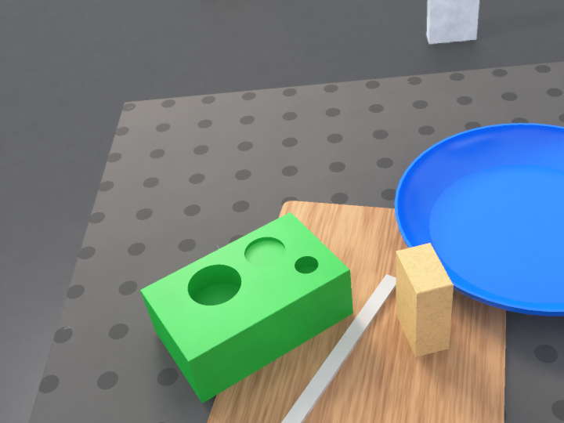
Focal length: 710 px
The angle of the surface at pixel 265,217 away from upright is 90 degrees.
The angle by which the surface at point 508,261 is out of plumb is 90 degrees.
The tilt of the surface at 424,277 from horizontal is 0 degrees.
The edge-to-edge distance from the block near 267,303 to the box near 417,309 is 39mm.
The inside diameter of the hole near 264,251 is 37mm.
